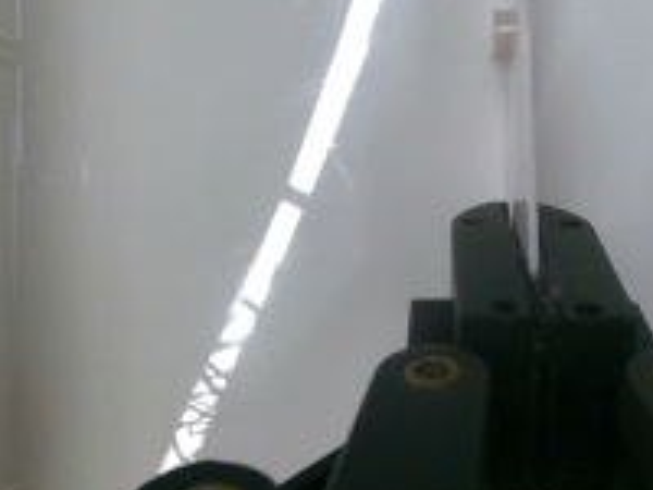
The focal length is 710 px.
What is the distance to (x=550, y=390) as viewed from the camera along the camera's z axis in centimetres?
8.5

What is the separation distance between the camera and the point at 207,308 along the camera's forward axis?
192 millimetres

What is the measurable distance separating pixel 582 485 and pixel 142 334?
13.6 centimetres

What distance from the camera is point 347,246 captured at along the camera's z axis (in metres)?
0.184

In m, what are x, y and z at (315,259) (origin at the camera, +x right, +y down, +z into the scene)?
(-0.002, 0.004, 0.186)

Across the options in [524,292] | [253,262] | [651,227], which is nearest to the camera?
[524,292]

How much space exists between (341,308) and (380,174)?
0.036 m

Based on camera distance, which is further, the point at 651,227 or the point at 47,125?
the point at 47,125

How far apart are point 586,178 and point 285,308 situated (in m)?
0.083

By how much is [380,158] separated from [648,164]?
0.223 ft

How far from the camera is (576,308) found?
87mm

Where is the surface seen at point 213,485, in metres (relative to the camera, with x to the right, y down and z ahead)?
(-0.010, 0.022, 0.068)

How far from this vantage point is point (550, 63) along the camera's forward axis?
174 millimetres

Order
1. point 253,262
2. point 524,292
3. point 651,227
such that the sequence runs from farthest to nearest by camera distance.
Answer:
1. point 253,262
2. point 651,227
3. point 524,292

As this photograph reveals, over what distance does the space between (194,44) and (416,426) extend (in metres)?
0.149

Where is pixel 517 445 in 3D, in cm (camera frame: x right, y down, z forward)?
(2.4, 2.5, 8.6)

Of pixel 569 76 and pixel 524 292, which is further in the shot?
pixel 569 76

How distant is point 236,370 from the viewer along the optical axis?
0.189 meters

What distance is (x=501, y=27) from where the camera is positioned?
17.2 cm

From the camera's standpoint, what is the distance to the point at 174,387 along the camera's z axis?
0.193 m

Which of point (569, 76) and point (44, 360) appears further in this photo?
point (44, 360)

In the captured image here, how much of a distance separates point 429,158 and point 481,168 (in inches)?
0.53

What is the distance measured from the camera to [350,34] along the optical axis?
0.187 metres
